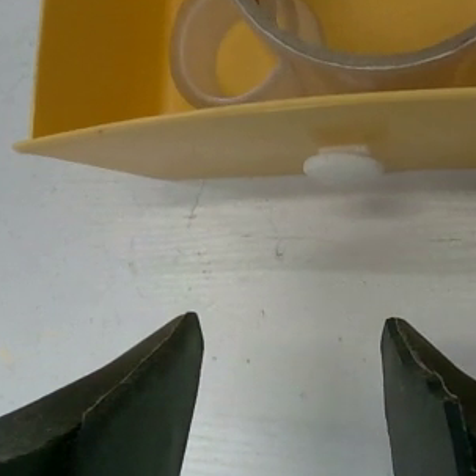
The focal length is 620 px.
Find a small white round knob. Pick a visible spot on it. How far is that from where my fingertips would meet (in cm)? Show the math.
Where the fingertips would meet: pixel (290, 334), depth ≈ 14.9 cm
Small white round knob: pixel (341, 165), depth ≈ 15.9 cm
Forward = object depth - fingertip depth = 15.9 - 14.9 = 1.0 cm
Right of the fingertips ≈ 1.3 cm
Down from the fingertips ≈ -4.2 cm
Distance = sqrt(forward^2 + right^2 + down^2) = sqrt(1.0^2 + 1.3^2 + (-4.2)^2) = 4.5 cm
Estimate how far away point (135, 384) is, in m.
0.099
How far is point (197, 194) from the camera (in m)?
0.228
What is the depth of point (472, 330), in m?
0.181
